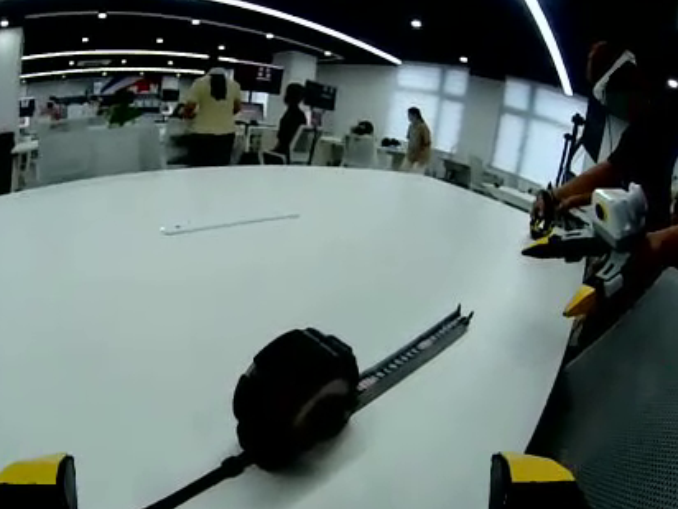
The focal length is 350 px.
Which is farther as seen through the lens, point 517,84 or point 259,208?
point 517,84

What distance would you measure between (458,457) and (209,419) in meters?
0.195

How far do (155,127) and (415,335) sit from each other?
3.896 ft

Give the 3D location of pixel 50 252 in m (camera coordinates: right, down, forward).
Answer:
(-0.441, -0.015, 0.403)

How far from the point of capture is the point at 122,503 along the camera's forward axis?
140 millimetres

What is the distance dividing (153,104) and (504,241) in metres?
6.397

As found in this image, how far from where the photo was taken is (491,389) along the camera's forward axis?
1.027 ft

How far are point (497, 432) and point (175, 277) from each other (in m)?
0.403

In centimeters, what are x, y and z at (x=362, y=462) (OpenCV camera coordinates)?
(2.0, 14.5, 21.6)

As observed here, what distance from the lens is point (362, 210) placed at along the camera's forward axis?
2.873 ft

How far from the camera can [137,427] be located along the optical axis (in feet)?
0.646

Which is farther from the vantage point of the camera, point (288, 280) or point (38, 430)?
point (288, 280)

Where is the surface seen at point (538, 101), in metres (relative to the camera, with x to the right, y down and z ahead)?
(3.566, -2.755, 5.011)

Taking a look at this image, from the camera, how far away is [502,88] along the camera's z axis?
537.5 cm

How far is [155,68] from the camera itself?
5.436 metres

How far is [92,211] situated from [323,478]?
68.4 cm

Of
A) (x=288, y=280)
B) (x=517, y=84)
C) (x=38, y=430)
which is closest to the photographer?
(x=38, y=430)

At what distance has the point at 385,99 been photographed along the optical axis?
6657mm

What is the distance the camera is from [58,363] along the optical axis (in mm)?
225

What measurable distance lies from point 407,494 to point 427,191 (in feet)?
4.238

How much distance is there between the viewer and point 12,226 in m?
0.467

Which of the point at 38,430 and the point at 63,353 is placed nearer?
the point at 38,430

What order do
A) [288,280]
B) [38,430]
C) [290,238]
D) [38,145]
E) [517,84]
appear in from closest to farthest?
[38,430], [288,280], [290,238], [38,145], [517,84]
